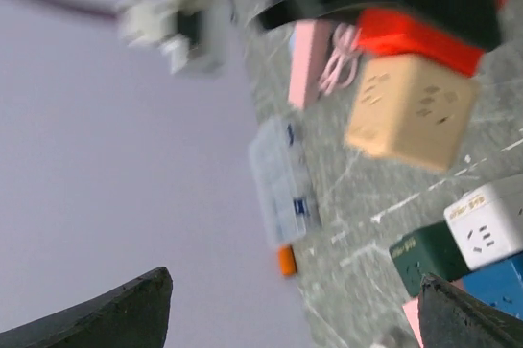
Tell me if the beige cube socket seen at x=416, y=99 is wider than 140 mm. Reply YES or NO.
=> NO
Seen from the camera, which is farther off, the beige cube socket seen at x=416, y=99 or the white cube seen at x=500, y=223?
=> the white cube
